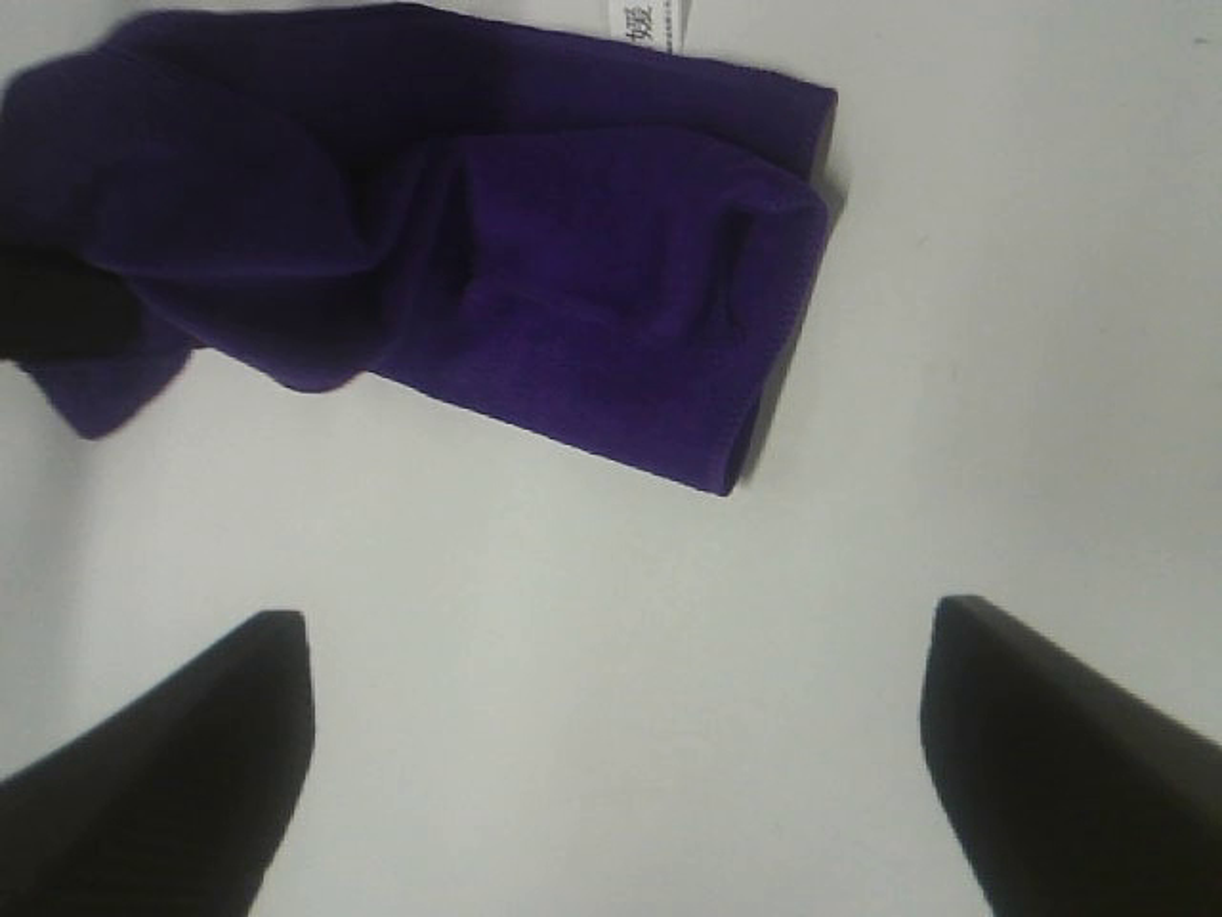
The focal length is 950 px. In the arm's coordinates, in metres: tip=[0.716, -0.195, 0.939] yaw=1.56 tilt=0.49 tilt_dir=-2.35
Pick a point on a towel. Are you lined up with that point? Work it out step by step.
Towel: pixel (480, 251)
Going straight down, the gripper lands at: (812, 509)
Gap right in the image ≈ -0.109 m
Gap up in the image ≈ 0.083 m
Image right, in the arm's axes = (cos(yaw), sin(yaw)) = (cos(1.56), sin(1.56)) = (0.011, 1.000)
Image up, in the arm's axes = (-sin(yaw), cos(yaw)) = (-1.000, 0.011)
Move = gap right * image right + gap up * image up = -0.109 * (0.011, 1.000) + 0.083 * (-1.000, 0.011) = (-0.084, -0.108) m
Goal = tip + move = (0.716, -0.195) + (-0.084, -0.108) = (0.632, -0.303) m
Length of the move = sqrt((-0.084)^2 + (-0.108)^2) = 0.137 m
Lined up (within 0.02 m)? 0.137 >= 0.02, so no
